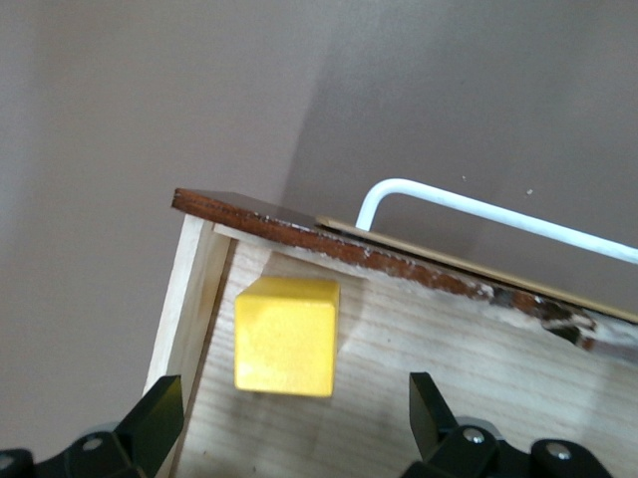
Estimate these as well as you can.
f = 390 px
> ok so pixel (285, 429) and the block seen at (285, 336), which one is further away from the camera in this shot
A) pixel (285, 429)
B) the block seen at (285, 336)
A
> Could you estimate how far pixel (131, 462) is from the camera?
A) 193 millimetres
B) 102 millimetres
B
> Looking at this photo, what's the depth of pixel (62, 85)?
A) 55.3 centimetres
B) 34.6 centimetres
B
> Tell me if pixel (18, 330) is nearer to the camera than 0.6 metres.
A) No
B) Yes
B
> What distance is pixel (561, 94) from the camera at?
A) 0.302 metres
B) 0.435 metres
A
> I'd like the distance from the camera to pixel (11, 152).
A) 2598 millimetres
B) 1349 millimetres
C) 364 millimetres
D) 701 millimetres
C
